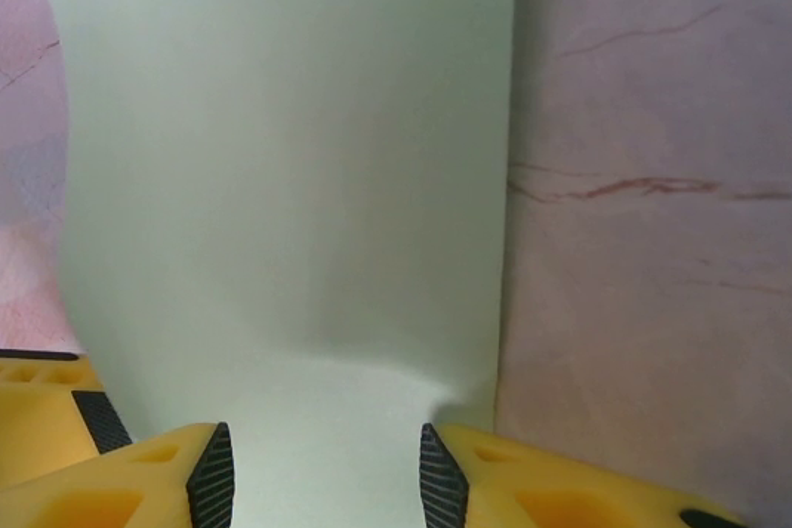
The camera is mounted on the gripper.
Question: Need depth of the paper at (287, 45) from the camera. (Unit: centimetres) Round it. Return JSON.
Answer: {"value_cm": 8}

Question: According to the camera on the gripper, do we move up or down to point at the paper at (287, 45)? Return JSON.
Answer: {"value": "up"}

